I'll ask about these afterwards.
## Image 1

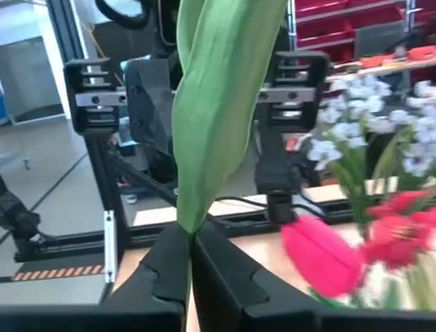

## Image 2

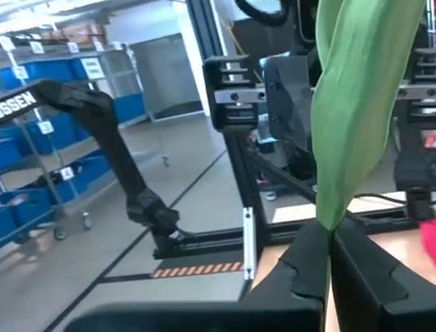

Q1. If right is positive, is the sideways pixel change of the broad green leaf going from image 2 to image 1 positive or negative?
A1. Negative.

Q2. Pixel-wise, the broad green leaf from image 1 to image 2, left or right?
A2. Right.

